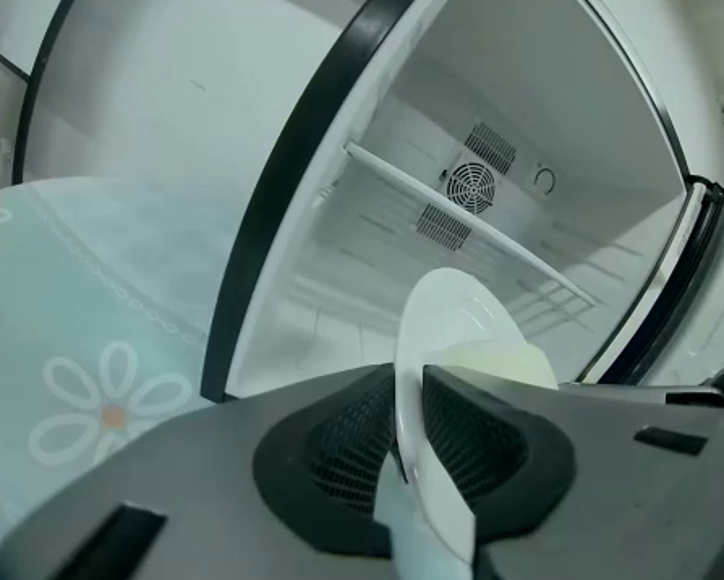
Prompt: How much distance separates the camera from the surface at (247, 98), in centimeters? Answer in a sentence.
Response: In this image, the depth of the surface at (247, 98) is roughly 28.9 cm.

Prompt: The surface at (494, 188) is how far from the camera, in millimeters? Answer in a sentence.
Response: From the viewpoint of this photo, the surface at (494, 188) is 313 mm away.

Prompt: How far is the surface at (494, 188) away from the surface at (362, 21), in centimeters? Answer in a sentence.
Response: From the surface at (494, 188) to the surface at (362, 21) it is 31.4 cm.

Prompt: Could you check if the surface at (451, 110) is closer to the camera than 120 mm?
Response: Nope.

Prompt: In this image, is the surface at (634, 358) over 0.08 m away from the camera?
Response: Yep.

